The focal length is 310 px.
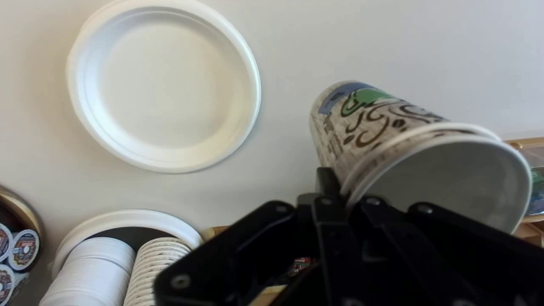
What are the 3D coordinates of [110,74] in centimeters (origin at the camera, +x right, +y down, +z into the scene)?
(-19.4, -9.4, 36.9)

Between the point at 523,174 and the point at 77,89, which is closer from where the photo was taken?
the point at 523,174

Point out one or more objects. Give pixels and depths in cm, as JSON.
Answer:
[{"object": "white plate", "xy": [163, 89], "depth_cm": 39.0}]

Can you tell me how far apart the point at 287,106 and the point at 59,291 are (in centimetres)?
35.8

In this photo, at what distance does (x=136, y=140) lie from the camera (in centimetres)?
40.9

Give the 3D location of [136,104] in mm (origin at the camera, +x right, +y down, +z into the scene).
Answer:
(-173, -62, 391)

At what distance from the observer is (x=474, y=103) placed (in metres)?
0.501

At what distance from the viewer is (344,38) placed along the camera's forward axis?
0.410m

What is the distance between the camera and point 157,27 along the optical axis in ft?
1.171

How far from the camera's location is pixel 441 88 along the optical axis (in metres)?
0.476

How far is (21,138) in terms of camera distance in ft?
1.266

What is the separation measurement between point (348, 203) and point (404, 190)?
0.233ft

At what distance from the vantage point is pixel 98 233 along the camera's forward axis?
43.3 centimetres

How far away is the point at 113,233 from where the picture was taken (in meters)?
0.440

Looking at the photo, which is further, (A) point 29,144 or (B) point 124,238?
(B) point 124,238

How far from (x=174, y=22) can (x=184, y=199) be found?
248mm

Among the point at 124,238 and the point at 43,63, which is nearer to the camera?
the point at 43,63

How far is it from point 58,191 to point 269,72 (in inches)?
13.01
